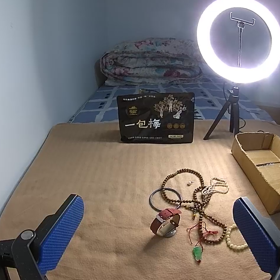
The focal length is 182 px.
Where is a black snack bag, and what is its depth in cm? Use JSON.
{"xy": [156, 117], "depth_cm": 55.5}
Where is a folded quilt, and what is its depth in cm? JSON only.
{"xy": [150, 62], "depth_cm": 112.8}
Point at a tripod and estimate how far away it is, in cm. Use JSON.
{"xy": [239, 40], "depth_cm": 40.0}
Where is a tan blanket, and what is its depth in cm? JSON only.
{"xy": [103, 254], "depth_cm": 27.5}
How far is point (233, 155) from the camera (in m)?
0.509
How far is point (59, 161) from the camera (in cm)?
48.8
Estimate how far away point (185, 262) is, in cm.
26.4
